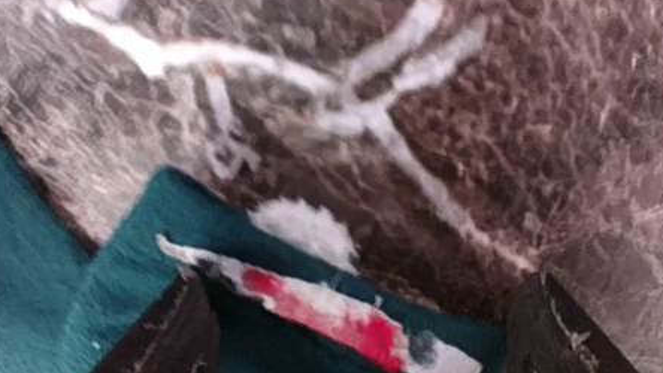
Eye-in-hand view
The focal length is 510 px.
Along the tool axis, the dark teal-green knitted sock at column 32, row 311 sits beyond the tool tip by 0.013 m.
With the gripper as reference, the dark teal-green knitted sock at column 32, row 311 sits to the left.
